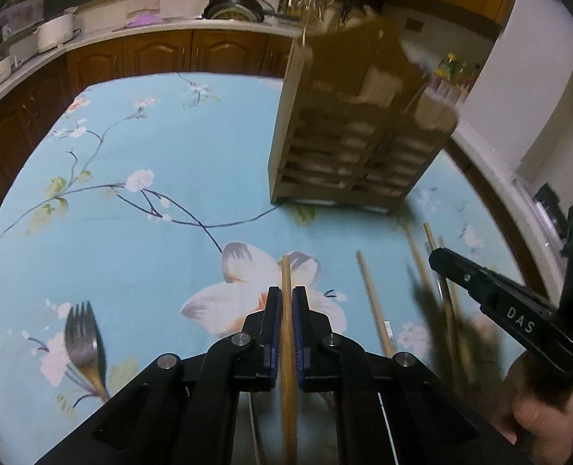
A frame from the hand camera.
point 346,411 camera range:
4.5 cm.
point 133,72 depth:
80.5 cm.
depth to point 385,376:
6.0 cm.
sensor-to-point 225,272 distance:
17.2 cm.
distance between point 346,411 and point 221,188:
20.7 cm.
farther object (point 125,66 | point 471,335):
Point 125,66.
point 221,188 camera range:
21.8 cm.
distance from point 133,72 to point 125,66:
6.0 cm.
